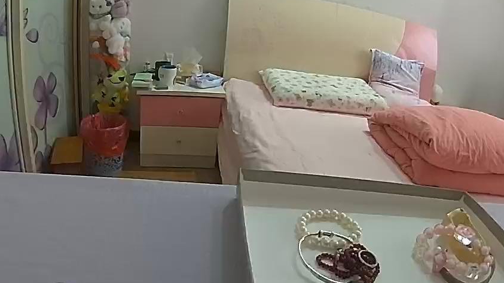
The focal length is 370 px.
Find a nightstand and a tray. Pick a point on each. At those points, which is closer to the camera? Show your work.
Nightstand: at (181, 116), depth ≈ 191.2 cm
Tray: at (420, 208), depth ≈ 41.4 cm
Depths: 41.4 < 191.2
Closer to the camera: tray
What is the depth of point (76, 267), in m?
0.296
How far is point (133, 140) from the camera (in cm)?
209.4
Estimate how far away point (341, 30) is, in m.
1.990
